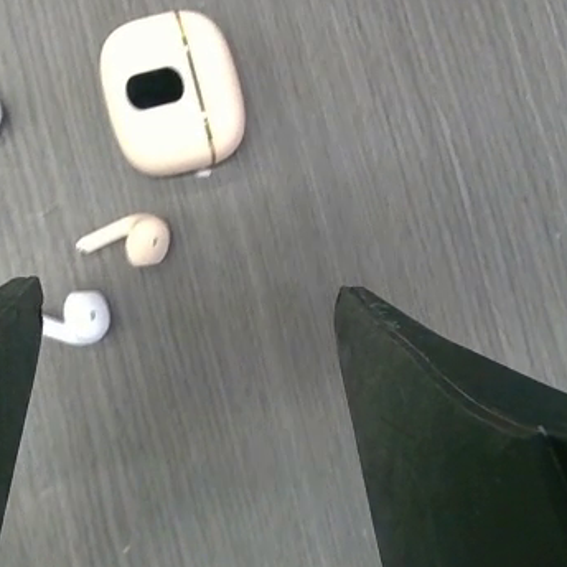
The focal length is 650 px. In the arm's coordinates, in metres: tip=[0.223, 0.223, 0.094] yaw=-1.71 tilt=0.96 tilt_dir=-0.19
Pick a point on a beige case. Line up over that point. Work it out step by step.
Beige case: pixel (173, 94)
Going straight down, the gripper lands at: (172, 294)
Error right in the picture: about -0.001 m
Error up in the picture: about 0.064 m
Picture right, in the arm's axes = (cos(yaw), sin(yaw)) = (cos(-1.71), sin(-1.71)) = (-0.139, -0.990)
Picture up, in the arm's axes = (-sin(yaw), cos(yaw)) = (0.990, -0.139)
Move = error right * picture right + error up * picture up = -0.001 * (-0.139, -0.990) + 0.064 * (0.990, -0.139) = (0.063, -0.008) m
Goal = tip + move = (0.223, 0.223) + (0.063, -0.008) = (0.286, 0.215) m
Distance to move = sqrt(0.063^2 + (-0.008)^2) = 0.064 m
Lined up to begin with (within 0.02 m)? 0.064 >= 0.02, so no
